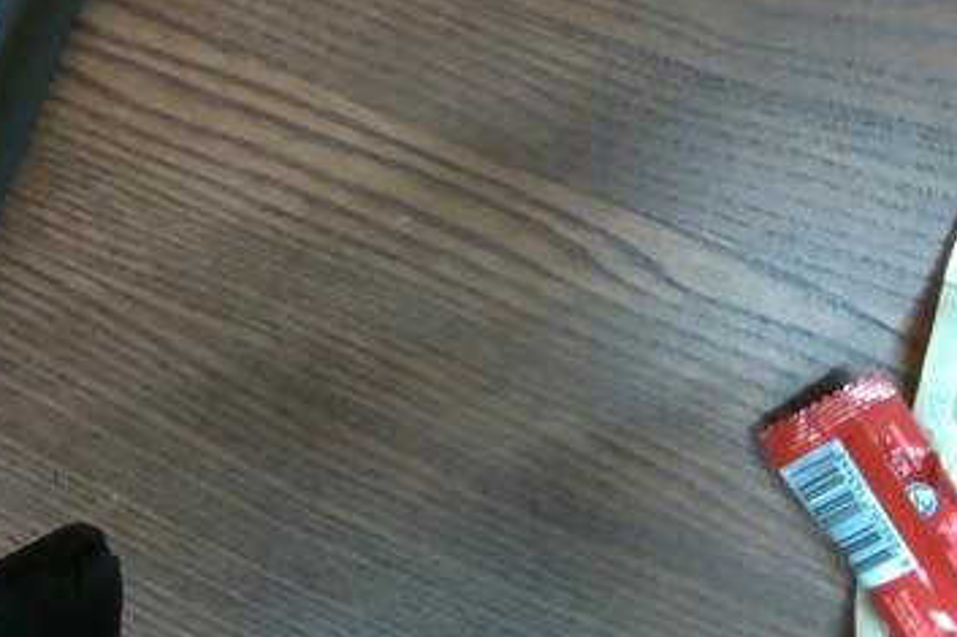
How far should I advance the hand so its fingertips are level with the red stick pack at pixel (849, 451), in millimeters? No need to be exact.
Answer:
95
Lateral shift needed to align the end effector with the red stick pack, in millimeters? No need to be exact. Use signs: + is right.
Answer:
+65
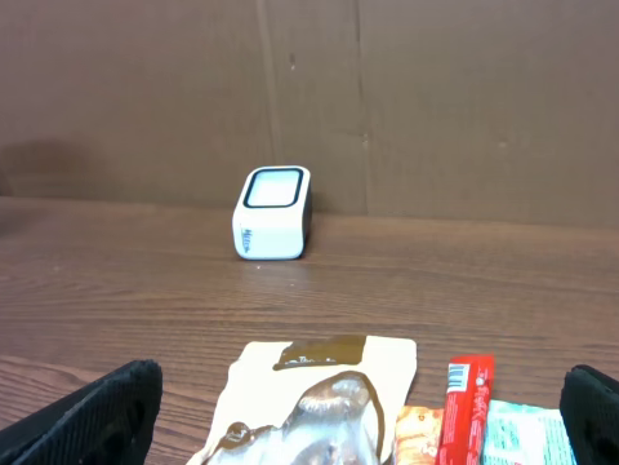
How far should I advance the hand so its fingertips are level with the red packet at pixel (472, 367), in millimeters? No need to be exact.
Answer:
159
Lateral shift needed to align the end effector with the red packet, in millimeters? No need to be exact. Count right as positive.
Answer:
+76
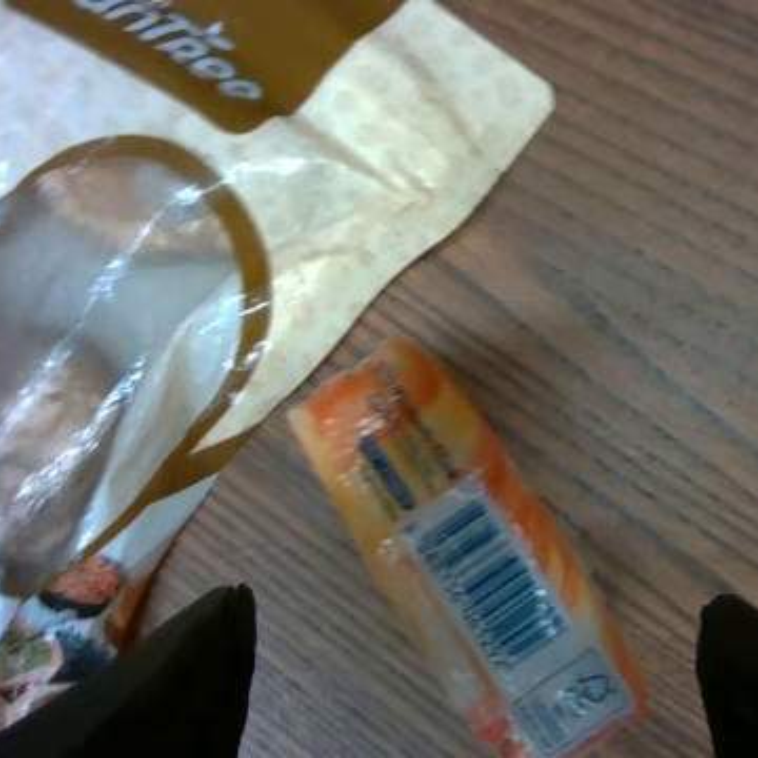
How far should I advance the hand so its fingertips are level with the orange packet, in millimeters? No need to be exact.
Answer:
16
